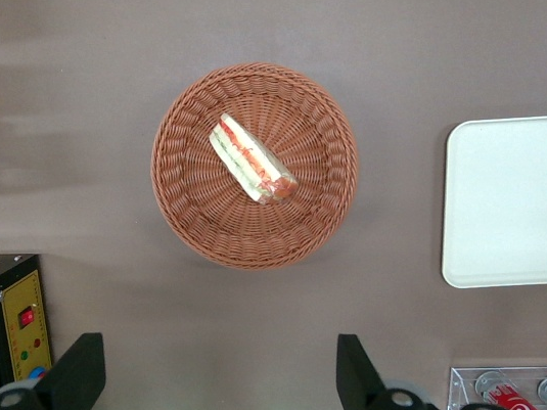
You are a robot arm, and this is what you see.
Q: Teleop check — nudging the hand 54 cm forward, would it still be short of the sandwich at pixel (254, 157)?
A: No.
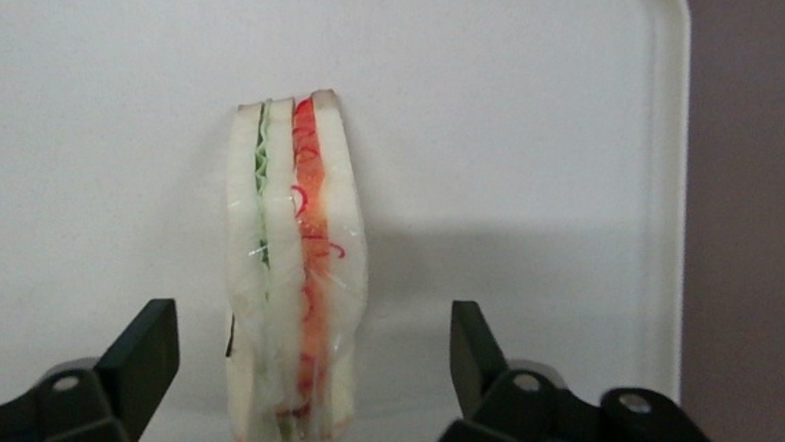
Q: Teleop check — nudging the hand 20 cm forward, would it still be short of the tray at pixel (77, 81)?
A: No.
